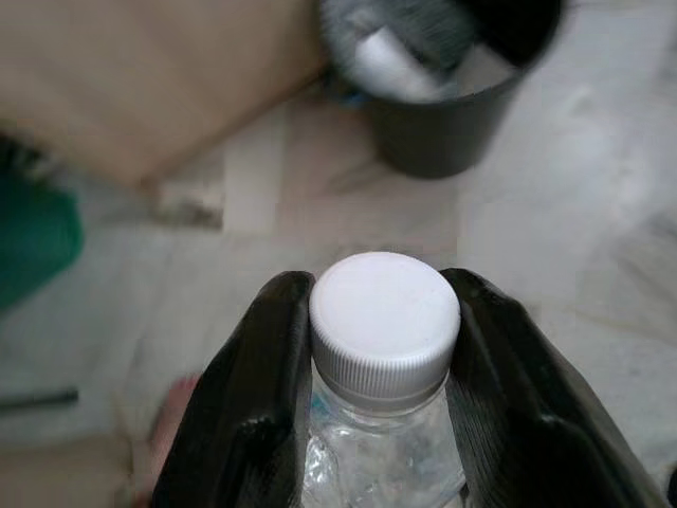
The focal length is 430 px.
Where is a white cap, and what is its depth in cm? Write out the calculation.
Position in the image: (384, 311)
Opposite edges: (385, 252), (385, 411)
Size in the image = 411 - 252 = 159 px
Physical size ≈ 3.2 cm
Depth = focal length × physical size / size in the image = 430 × 3.2 / 159 = 8.7 cm
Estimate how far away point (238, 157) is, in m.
0.879
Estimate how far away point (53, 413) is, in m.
0.863
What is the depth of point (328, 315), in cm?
8.2
